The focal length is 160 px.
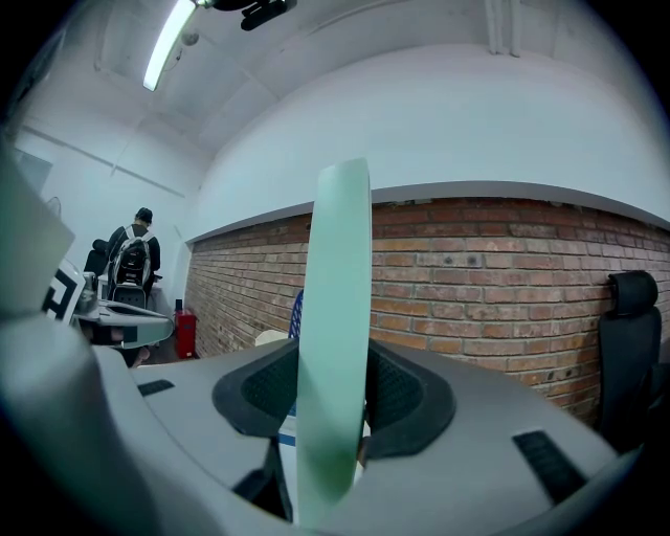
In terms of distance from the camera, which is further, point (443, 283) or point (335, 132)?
point (335, 132)

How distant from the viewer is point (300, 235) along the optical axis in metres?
0.824

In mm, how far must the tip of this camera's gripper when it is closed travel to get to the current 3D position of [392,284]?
506

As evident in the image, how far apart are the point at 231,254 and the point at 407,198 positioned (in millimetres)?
1301

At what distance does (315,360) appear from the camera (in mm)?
80

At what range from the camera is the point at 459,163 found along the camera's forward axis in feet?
1.247

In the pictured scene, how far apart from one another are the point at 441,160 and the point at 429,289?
0.441 metres

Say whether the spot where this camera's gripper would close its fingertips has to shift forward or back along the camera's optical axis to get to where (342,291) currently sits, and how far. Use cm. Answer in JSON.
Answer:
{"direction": "back", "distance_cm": 2.0}

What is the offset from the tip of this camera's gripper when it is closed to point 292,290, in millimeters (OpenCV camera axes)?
(-207, 70, 675)

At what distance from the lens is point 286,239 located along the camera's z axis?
0.874 meters

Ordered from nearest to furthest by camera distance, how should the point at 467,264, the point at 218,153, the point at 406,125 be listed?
the point at 467,264 → the point at 406,125 → the point at 218,153

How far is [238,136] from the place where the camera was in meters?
1.602

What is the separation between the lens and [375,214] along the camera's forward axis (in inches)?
25.33

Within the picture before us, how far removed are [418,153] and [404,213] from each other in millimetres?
230

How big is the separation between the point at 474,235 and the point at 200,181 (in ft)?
10.991

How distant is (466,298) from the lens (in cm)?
43.1

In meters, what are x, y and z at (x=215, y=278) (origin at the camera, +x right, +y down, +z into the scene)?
(-1.118, 0.120, 1.272)

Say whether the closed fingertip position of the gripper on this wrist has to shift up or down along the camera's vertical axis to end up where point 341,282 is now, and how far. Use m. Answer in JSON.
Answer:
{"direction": "up", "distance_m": 0.044}

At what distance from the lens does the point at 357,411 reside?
0.064 meters

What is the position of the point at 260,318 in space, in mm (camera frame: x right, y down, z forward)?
(-444, 313, 866)

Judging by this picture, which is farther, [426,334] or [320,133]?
[320,133]

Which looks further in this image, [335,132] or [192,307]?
[192,307]

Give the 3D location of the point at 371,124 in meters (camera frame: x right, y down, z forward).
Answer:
(0.166, -0.652, 0.572)

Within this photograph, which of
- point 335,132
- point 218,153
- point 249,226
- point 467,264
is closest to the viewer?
point 467,264

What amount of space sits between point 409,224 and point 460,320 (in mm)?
389

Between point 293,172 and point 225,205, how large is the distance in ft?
2.643

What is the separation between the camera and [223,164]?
1.546m
